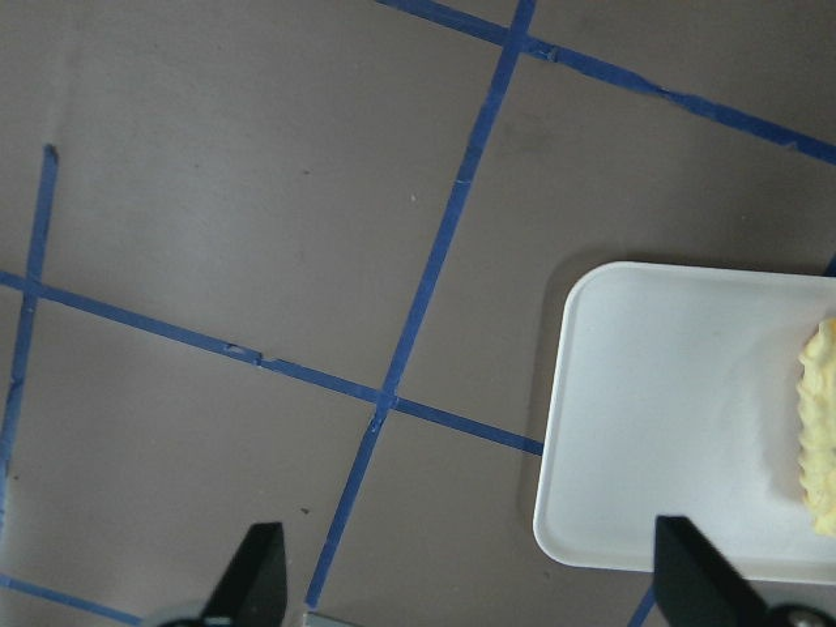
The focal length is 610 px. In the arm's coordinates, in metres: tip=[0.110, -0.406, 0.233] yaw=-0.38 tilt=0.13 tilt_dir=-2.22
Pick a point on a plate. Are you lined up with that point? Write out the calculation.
Plate: at (674, 417)
Going straight down, the gripper lands at: (451, 315)
Error right in the image ≈ 0.148 m
Error up in the image ≈ -0.072 m
Image right, in the arm's axes = (cos(yaw), sin(yaw)) = (cos(-0.38), sin(-0.38)) = (0.929, -0.371)
Image up, in the arm's axes = (-sin(yaw), cos(yaw)) = (0.371, 0.929)
Move = error right × image right + error up × image up = 0.148 × (0.929, -0.371) + (-0.072) × (0.371, 0.929) = (0.111, -0.122) m
Goal = tip + move = (0.110, -0.406) + (0.111, -0.122) = (0.221, -0.528) m
Distance to move = √(0.111² + (-0.122)²) = 0.165 m
Lined up (within 0.02 m)? 0.165 ≥ 0.02, so no
